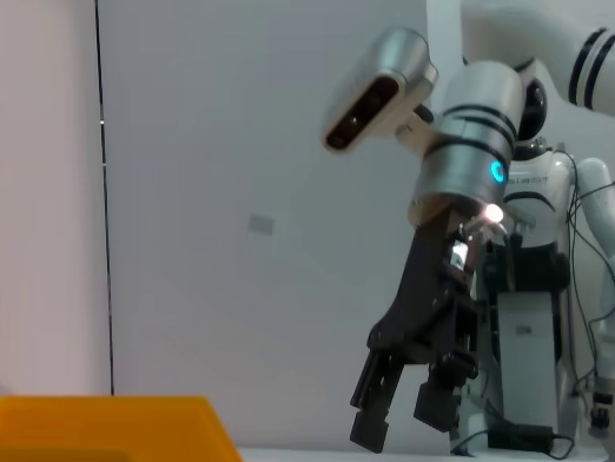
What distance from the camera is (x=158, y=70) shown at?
85.2 cm

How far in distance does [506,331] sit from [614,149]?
0.710 m

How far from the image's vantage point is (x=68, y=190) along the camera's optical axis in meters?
0.796

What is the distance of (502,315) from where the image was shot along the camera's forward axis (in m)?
2.364

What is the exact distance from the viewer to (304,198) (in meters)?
0.814

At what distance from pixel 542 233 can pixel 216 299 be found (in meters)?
1.601

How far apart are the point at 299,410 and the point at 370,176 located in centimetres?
27.6

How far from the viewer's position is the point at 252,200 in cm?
82.6

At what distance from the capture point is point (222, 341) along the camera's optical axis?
0.833m

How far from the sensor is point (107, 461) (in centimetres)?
42.7

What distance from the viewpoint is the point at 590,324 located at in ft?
7.063

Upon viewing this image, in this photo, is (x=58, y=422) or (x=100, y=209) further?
(x=100, y=209)

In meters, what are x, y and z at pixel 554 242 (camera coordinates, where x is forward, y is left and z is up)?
(2.220, -0.747, -0.034)

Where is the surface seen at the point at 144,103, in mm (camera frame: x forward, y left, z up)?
(855, 196, 154)

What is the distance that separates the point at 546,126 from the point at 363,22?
1838mm

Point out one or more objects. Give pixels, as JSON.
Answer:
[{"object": "bin", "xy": [80, 444]}]

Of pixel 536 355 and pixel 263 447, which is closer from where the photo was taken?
pixel 263 447

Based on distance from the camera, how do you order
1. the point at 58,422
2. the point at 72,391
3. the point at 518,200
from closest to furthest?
the point at 58,422 → the point at 72,391 → the point at 518,200
